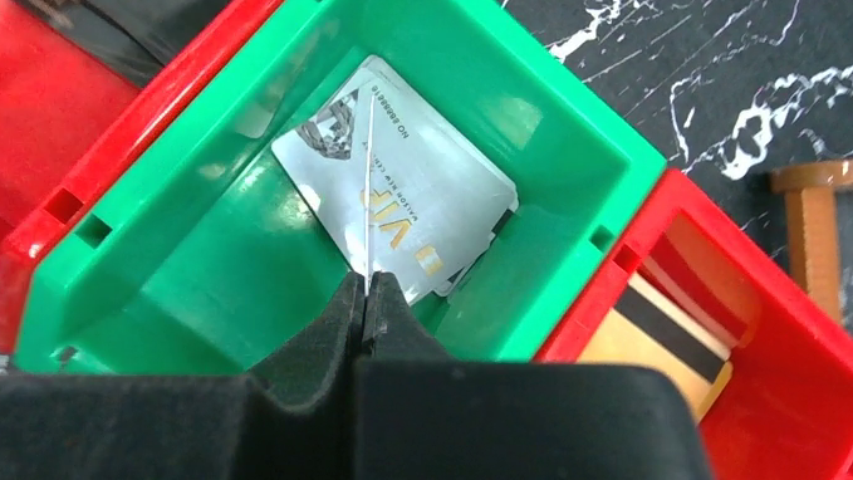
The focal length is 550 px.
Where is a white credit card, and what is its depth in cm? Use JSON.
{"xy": [441, 191], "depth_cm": 22.7}
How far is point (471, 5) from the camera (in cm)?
16.1
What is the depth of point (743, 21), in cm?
27.4
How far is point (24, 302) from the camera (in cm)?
14.5
